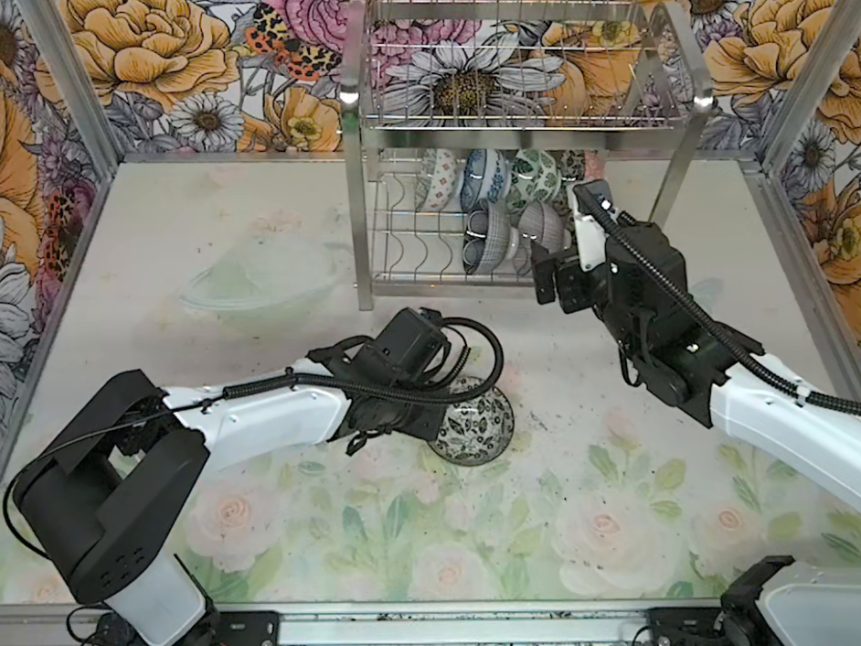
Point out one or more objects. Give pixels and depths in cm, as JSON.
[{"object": "pale green geometric bowl", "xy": [439, 163], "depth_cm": 104.0}, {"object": "dark blue floral bowl", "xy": [474, 221], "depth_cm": 106.1}, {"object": "blue rose pattern bowl", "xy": [472, 165], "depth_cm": 114.4}, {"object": "green leaf pattern bowl", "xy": [538, 177], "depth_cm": 104.3}, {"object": "two-tier steel dish rack", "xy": [474, 121], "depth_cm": 122.1}]
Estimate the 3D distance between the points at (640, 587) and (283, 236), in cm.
69.9
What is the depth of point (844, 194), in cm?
108.6
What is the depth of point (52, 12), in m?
1.017
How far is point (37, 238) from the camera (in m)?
1.035
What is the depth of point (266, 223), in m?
1.138
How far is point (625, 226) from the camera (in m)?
0.654
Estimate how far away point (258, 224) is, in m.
1.125
